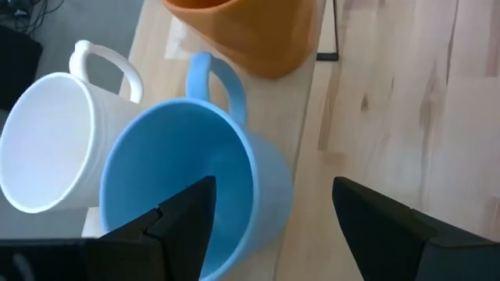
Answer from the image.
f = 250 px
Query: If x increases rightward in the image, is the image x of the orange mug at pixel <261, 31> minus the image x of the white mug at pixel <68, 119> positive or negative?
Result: positive
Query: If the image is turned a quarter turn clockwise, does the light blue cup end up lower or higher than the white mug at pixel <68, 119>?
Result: lower
